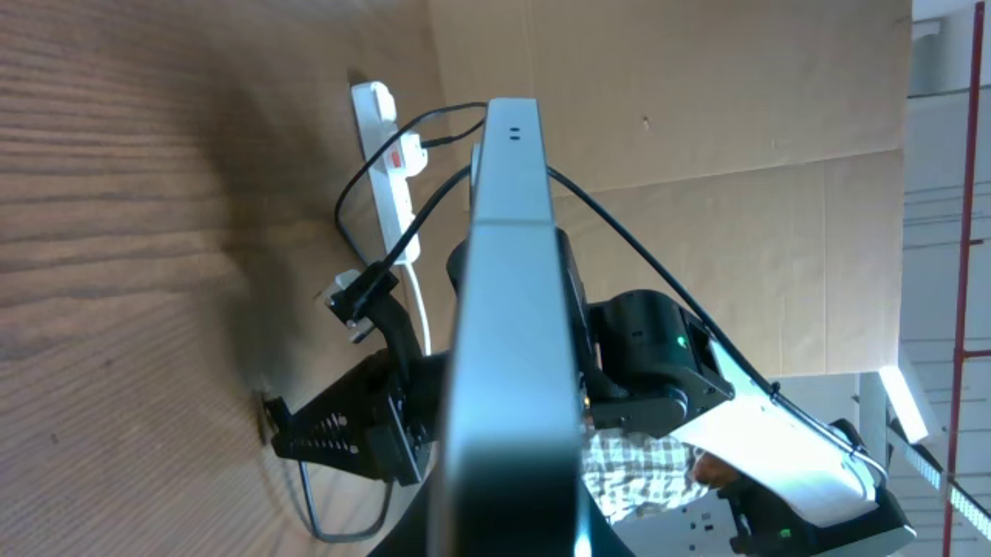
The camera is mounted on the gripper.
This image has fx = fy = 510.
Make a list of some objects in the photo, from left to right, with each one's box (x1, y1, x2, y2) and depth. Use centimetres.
white power strip: [351, 82, 427, 265], 54.9 cm
large cardboard sheet: [430, 0, 910, 190], 90.5 cm
large cardboard sheet: [556, 152, 903, 376], 93.9 cm

